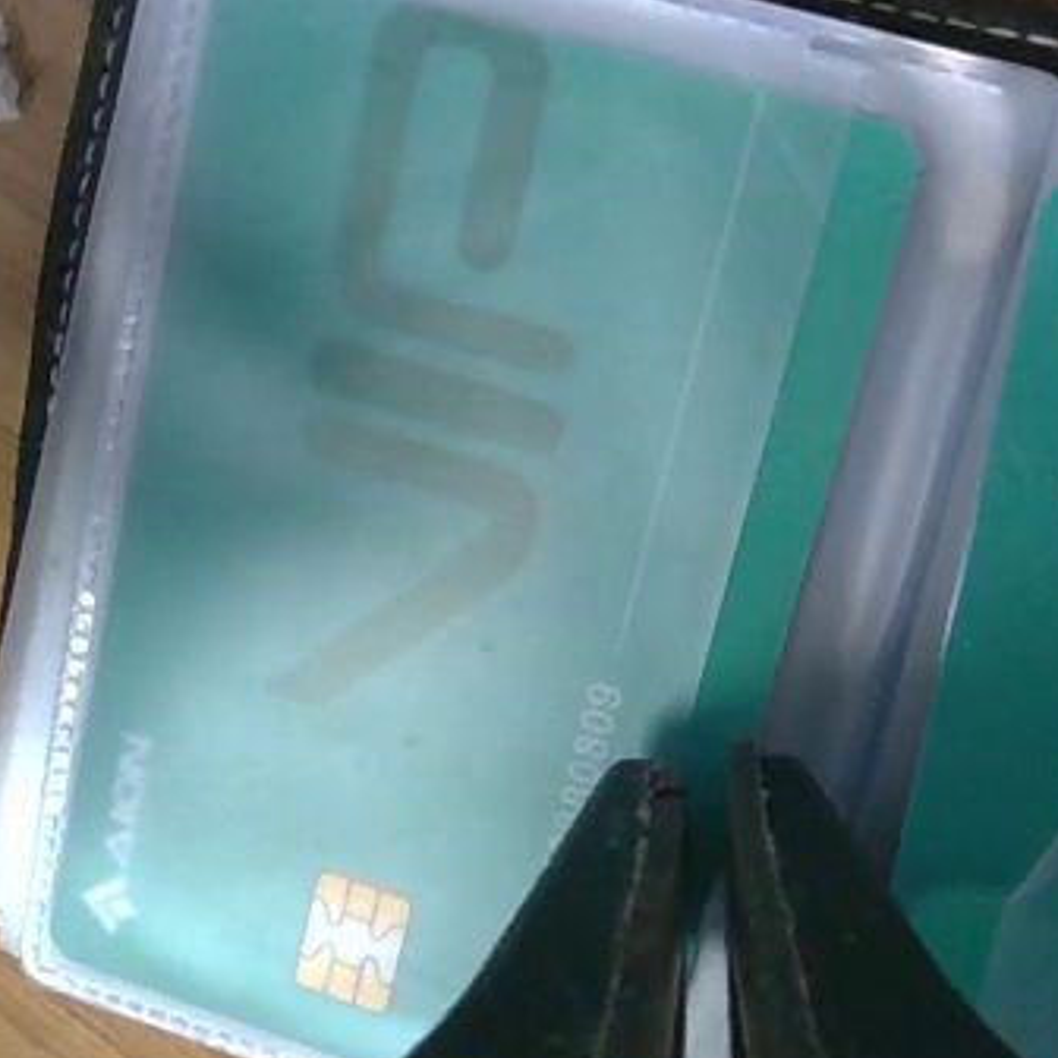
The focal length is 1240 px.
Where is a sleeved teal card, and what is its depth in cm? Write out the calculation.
Pixel: (505, 303)
Opposite edges: (134, 462), (782, 634)
Size in pixels = sqrt((782 - 134)**2 + (634 - 462)**2) = 670 px
Actual size ~ 5.4 cm
Depth = focal length * actual size / size in pixels = 1240 * 5.4 / 670 = 10.0 cm
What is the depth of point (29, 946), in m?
0.108
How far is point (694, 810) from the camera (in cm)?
9.4
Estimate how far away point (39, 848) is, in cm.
10.6
